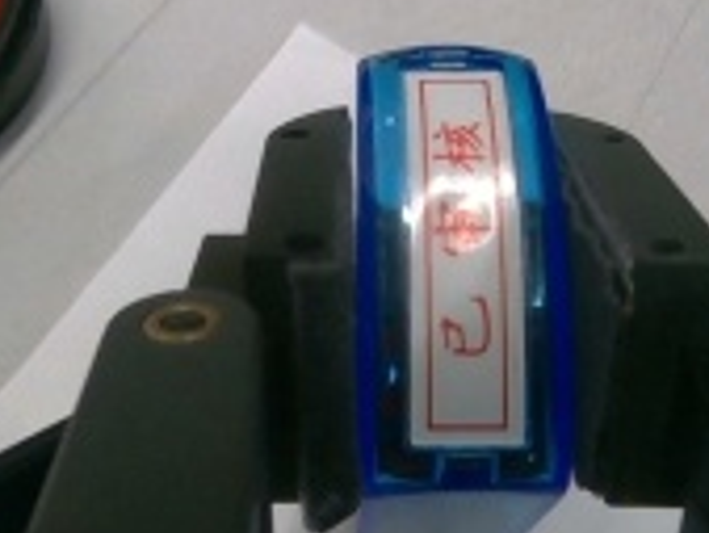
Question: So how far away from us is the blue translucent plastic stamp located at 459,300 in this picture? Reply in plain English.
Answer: The camera is separated from the blue translucent plastic stamp located at 459,300 by 0.094 m.

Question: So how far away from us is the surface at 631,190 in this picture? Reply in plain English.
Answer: The camera is separated from the surface at 631,190 by 0.096 m.

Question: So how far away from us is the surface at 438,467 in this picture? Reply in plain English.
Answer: The camera is separated from the surface at 438,467 by 0.095 m.

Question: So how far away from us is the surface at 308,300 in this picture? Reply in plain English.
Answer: The camera is separated from the surface at 308,300 by 0.085 m.

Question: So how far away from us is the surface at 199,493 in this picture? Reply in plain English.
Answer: The camera is separated from the surface at 199,493 by 0.061 m.

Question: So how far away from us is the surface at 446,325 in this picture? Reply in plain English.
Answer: The camera is separated from the surface at 446,325 by 0.094 m.

